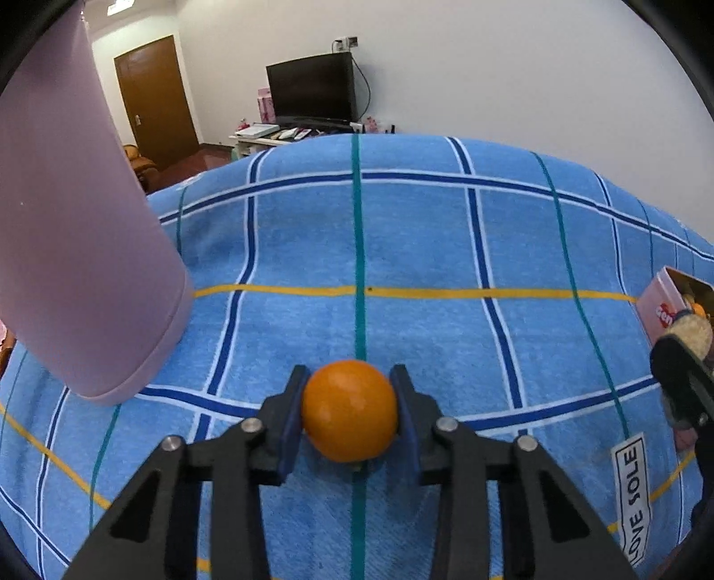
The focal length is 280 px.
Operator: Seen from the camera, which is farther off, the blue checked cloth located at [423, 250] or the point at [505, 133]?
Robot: the point at [505, 133]
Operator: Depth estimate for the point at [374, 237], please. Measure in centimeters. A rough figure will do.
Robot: 17 centimeters
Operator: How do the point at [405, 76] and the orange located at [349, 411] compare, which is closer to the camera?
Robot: the orange located at [349, 411]
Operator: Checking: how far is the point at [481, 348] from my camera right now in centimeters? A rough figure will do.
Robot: 13 centimeters
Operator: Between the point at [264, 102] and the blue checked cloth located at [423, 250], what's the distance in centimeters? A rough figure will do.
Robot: 224 centimeters
